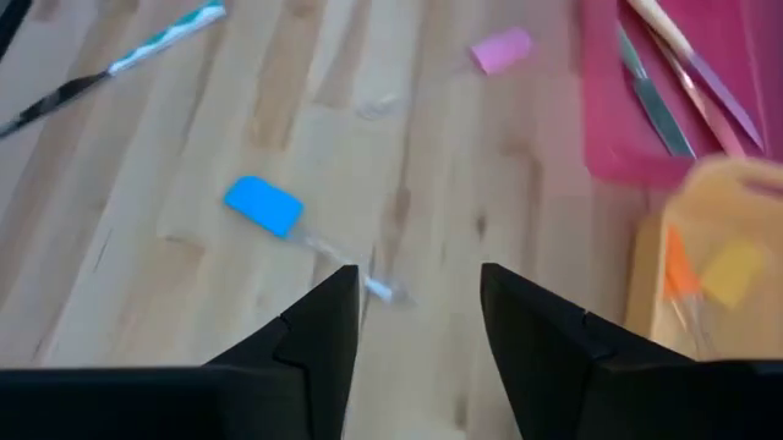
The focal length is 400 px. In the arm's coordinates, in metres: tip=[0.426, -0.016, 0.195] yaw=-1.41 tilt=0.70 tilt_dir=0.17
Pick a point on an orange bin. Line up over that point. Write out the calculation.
Orange bin: at (724, 208)
Spot straight below the gripper: (404, 333)
Gap right in the image ≈ 0.248 m
Gap up in the image ≈ 0.091 m
Image right, in the arm's axes = (cos(yaw), sin(yaw)) = (cos(-1.41), sin(-1.41)) = (0.160, -0.987)
Image up, in the arm's axes = (-sin(yaw), cos(yaw)) = (0.987, 0.160)
Move = gap right × image right + gap up × image up = 0.248 × (0.160, -0.987) + 0.091 × (0.987, 0.160) = (0.129, -0.230) m
Goal = tip + move = (0.426, -0.016) + (0.129, -0.230) = (0.555, -0.246) m
Distance to move = √(0.129² + (-0.230)²) = 0.264 m
Lined up to begin with (within 0.02 m)? 0.264 ≥ 0.02, so no
